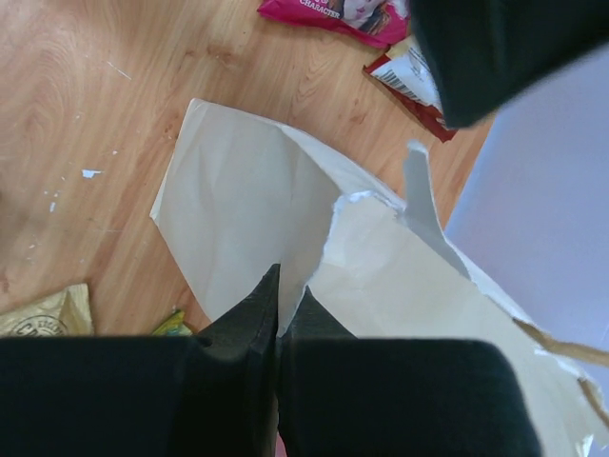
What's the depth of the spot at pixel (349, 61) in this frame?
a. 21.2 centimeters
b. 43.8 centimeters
b

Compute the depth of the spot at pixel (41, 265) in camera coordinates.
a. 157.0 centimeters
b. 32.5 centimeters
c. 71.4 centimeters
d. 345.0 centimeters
b

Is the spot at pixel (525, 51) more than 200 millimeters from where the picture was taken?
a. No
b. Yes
a

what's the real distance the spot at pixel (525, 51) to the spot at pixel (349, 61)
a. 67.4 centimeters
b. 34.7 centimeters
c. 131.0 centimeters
b

